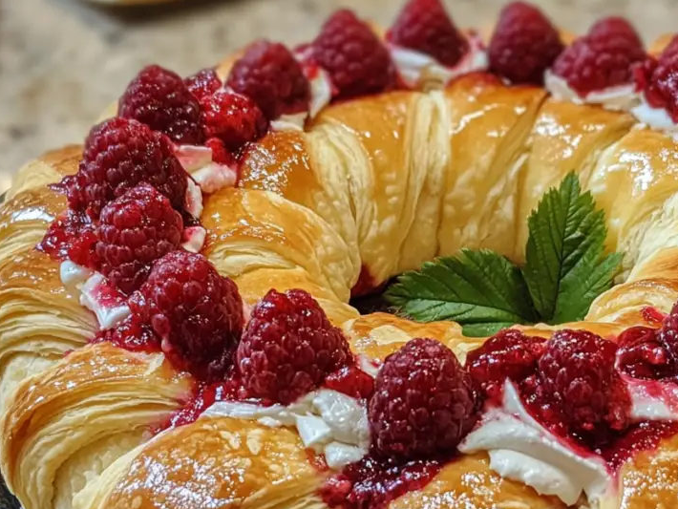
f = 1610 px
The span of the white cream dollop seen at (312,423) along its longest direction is 31 mm.
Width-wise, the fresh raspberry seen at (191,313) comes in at 19 mm.
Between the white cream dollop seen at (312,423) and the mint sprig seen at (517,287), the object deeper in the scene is the mint sprig.
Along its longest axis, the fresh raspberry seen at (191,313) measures 27 mm.
